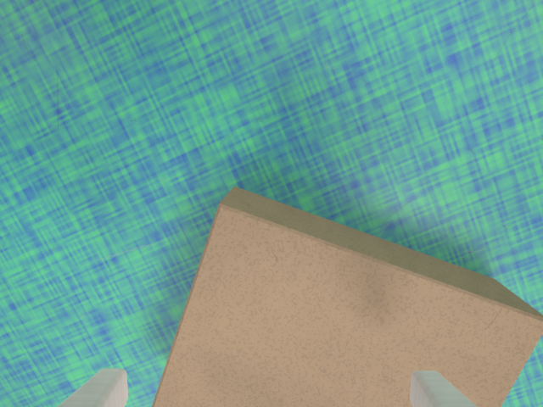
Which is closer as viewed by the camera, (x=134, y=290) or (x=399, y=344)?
(x=399, y=344)

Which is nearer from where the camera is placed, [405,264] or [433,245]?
[405,264]

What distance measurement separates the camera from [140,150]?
13.2 centimetres

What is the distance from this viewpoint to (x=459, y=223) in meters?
0.13

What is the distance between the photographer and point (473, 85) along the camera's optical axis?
0.402 feet

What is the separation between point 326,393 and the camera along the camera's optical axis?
0.371 ft

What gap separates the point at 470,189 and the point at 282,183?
0.07m

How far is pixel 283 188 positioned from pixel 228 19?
0.192 ft

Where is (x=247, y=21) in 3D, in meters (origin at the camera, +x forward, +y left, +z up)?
(0.122, 0.008, 0.059)

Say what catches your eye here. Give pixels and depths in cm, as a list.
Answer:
- box [335, 318]: 10.8 cm

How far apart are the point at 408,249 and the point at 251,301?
0.06 m

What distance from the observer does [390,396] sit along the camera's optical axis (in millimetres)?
112

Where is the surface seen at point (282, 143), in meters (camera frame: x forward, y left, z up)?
(0.129, -0.004, 0.021)

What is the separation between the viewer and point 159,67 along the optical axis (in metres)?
0.13

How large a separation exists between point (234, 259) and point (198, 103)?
56 millimetres

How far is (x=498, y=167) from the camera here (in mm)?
128

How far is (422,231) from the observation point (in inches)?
5.25
